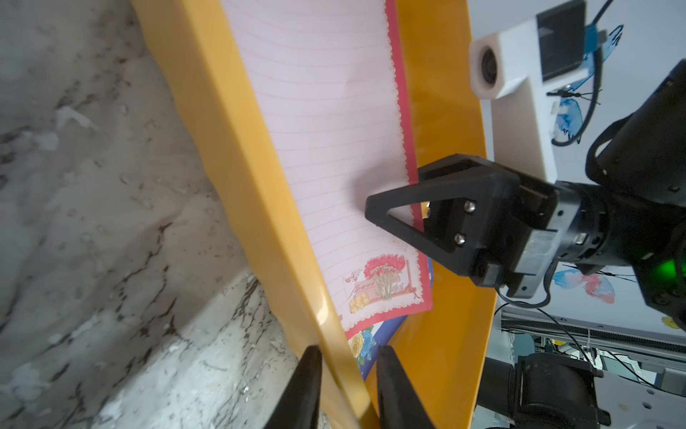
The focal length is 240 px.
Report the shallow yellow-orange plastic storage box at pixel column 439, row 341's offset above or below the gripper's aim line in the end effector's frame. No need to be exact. 11 centimetres down.
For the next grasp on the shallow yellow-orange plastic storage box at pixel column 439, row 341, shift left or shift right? Right.
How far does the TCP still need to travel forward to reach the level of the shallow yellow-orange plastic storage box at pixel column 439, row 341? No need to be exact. 9 centimetres.
